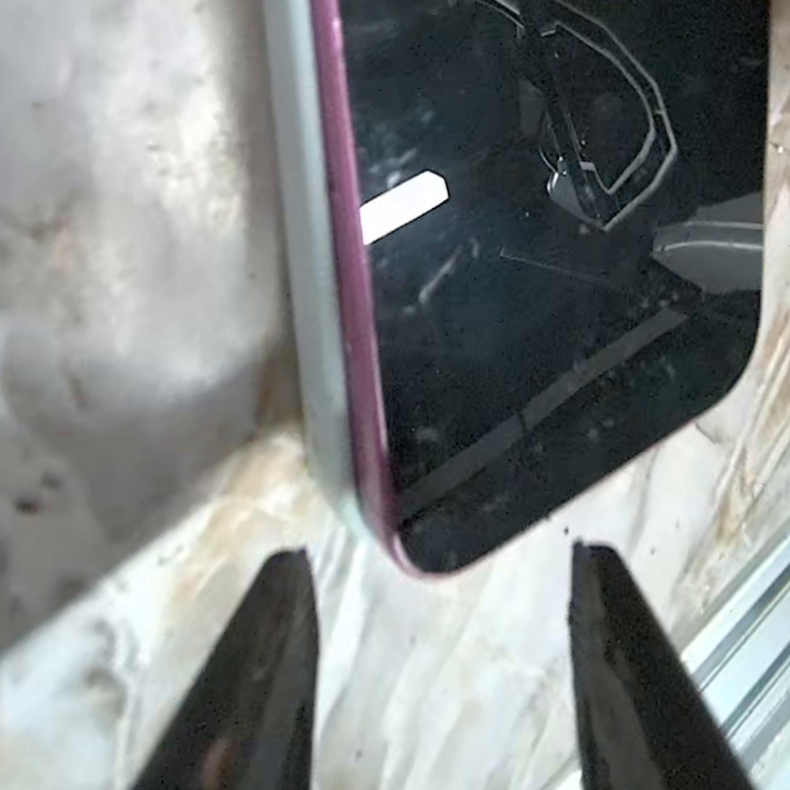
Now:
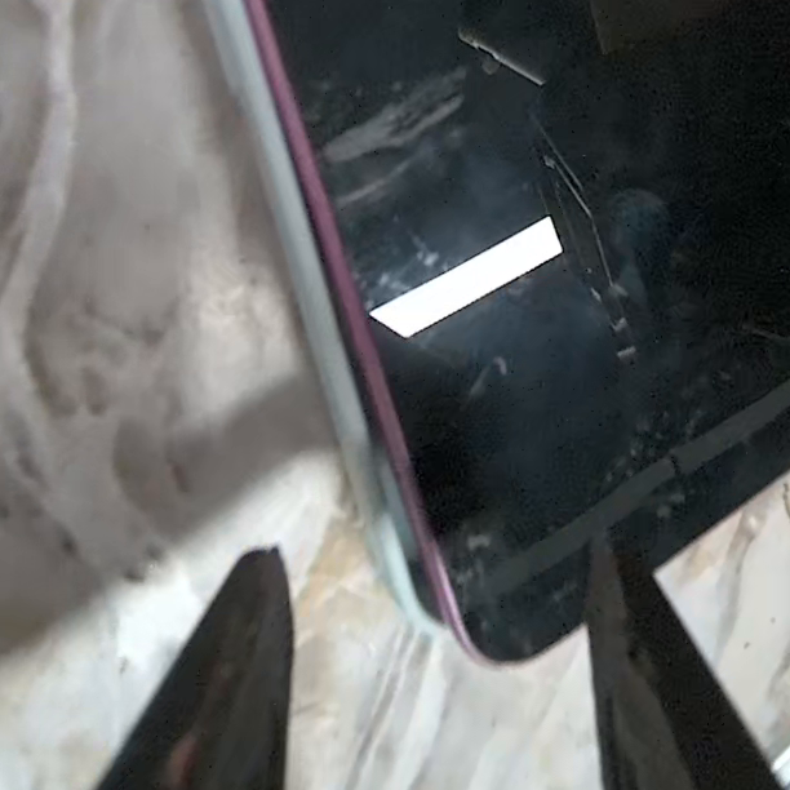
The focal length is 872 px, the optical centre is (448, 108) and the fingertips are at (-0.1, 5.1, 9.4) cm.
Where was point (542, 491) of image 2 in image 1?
[486, 392]
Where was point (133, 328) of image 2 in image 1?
[23, 222]
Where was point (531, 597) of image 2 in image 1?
[462, 504]
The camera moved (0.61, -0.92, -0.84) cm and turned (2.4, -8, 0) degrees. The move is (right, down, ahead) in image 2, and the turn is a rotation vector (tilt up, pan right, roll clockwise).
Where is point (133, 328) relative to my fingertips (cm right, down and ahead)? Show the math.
Match in image 1: (23, 222)
Lens distortion: small, but non-square pixels can throw off triangulation
Depth ≈ 10.0 cm
Right of the camera ≈ -3.6 cm
Down from the camera ≈ 2.3 cm
Offset = (right, down, depth) − fingertips = (-3.6, 2.3, 10.0) − (-0.1, 5.1, 9.4) = (-3.5, -2.8, 0.6) cm
Between the fingers? no
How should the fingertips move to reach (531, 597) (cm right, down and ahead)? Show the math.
Match in image 1: (462, 504)
Lens distortion: small
Without the rotation = (462, 504) rotated by (-2.4, 8, 0) degrees = (586, 554)
Disparity in x = 586 − 531 = 55 px
Pixels from centre = 586 − 448 = 138 px
Depth = (focal length × move right − pixels from centre × move ahead) ÷ disparity = (872 × 0.61 − 138 × (-0.84)) ÷ 55 = (531.92 − (-115.92)) ÷ 55 = 647.84 ÷ 55 = 11.8 cm
Right of the camera ≈ 1.1 cm
Down from the camera ≈ 6.2 cm
Offset = (right, down, depth) − fingertips = (1.1, 6.2, 11.8) − (-0.1, 5.1, 9.4) = (1.2, 1.1, 2.4) cm
Between the fingers? no
